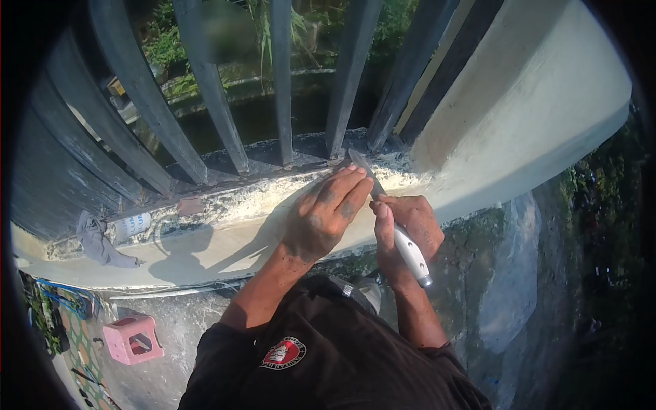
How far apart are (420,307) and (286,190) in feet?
0.883

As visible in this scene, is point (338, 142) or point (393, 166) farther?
point (393, 166)

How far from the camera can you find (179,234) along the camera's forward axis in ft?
0.846

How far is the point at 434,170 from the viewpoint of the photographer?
0.963 feet

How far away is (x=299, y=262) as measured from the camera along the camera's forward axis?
271 millimetres

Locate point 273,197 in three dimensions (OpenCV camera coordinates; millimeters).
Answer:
(-86, -16, 294)

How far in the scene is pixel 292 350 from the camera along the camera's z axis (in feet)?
0.759

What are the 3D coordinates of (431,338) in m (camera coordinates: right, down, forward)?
(0.177, 0.235, 0.297)

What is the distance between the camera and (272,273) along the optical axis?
0.923 ft

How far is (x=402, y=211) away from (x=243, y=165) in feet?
0.649

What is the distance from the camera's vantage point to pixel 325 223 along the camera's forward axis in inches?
8.63

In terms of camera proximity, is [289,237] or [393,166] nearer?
[289,237]

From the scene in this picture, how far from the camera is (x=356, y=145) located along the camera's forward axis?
31.1cm

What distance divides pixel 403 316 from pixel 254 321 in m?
0.252

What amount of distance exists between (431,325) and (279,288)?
0.267 m

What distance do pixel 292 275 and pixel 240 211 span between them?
118mm

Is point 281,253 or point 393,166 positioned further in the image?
point 393,166

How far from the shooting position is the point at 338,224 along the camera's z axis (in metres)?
0.222

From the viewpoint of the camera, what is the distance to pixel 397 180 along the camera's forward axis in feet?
1.039

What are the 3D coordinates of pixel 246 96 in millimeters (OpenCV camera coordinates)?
(-604, -776, 1227)

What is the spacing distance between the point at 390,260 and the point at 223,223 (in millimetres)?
231
